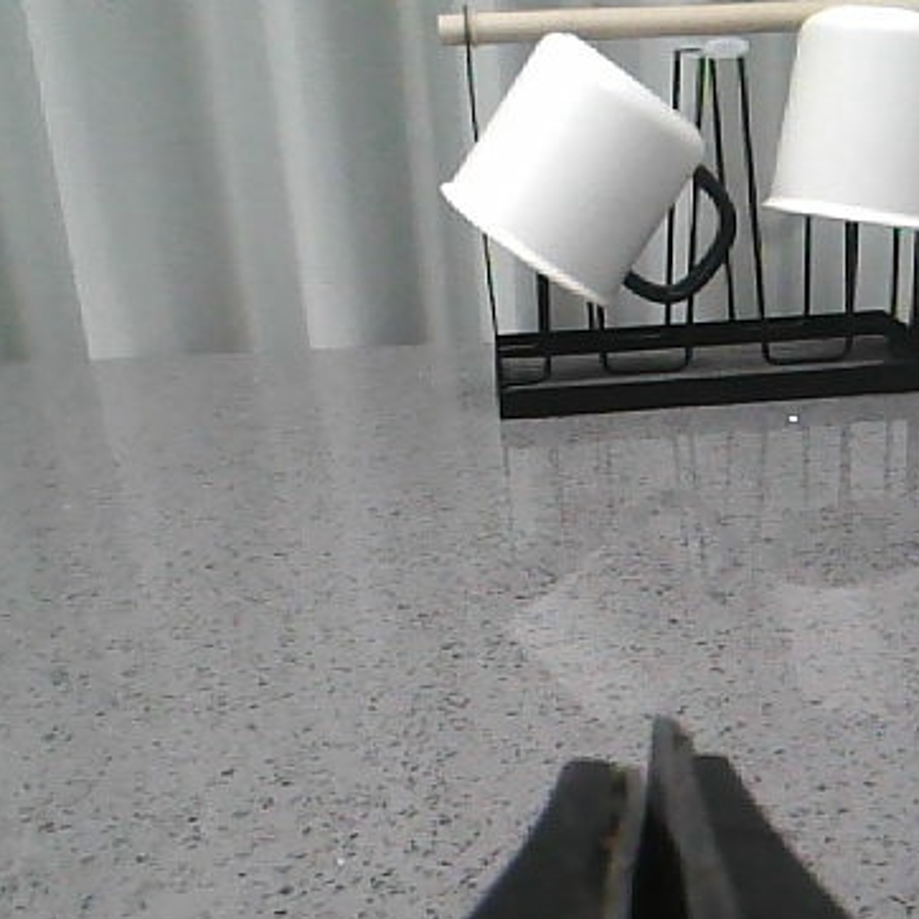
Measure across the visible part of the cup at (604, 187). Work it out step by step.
Real size ≈ 8.6 cm
Endpoints: (543, 273), (665, 104)
Apparent size = √((665 - 543)² + (273 - 104)²) = 208 px
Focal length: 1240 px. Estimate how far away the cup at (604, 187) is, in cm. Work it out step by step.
Depth = focal length × real size / apparent size = 1240 × 8.6 / 208 = 51.3 cm
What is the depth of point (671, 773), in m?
0.115
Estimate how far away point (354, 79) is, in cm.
72.1
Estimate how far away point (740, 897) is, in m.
0.088
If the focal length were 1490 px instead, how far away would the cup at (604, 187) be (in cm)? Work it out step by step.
Depth = focal length × real size / apparent size = 1490 × 8.6 / 208 = 61.6 cm
